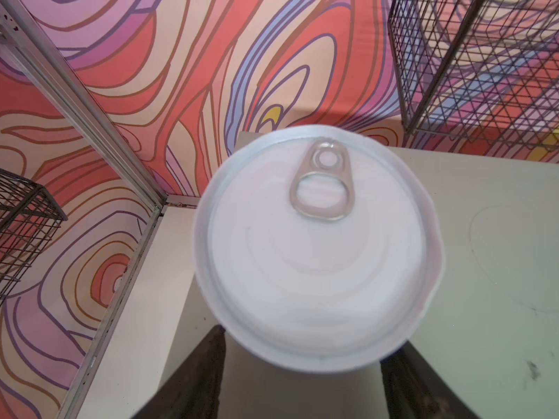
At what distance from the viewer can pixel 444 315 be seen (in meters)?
0.112

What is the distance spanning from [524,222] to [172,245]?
0.556 meters

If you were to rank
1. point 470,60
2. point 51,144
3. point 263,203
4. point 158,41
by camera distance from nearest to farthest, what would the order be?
point 263,203, point 470,60, point 158,41, point 51,144

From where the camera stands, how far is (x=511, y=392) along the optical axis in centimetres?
9.6

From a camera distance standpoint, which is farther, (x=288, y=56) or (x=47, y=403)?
(x=47, y=403)

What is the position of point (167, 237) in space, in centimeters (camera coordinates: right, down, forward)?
(-24.2, 5.7, 54.4)

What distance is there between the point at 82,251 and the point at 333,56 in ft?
1.705

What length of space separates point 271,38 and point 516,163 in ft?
0.934

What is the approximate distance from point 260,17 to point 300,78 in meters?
0.082

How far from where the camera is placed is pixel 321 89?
1.097 feet

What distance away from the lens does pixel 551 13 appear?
220 millimetres

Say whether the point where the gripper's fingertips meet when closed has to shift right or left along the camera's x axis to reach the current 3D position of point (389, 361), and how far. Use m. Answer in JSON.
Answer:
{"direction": "right", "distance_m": 0.031}

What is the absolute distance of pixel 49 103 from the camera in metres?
0.381

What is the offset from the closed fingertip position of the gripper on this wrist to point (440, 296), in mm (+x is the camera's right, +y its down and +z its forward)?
(76, -6, 22)

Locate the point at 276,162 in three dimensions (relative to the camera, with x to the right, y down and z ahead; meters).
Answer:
(-0.001, -0.019, 0.104)

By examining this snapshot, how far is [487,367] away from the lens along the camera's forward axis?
0.101 m

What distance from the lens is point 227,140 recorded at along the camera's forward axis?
444 millimetres

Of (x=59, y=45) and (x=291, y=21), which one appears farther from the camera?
(x=59, y=45)

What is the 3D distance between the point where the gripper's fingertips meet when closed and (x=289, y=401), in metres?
0.027

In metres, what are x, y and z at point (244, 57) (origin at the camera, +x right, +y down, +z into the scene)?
(-0.046, -0.192, 0.319)

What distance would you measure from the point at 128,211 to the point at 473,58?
66.5cm

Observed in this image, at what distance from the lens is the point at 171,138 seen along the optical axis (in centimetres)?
46.3

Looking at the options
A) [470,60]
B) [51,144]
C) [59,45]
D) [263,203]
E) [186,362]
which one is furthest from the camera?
[51,144]

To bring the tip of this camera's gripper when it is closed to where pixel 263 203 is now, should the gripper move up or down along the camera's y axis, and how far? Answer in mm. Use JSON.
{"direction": "up", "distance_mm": 52}

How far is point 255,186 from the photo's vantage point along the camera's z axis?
0.100 metres

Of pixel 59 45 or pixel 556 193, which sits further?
pixel 59 45

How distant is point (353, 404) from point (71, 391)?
58.8cm
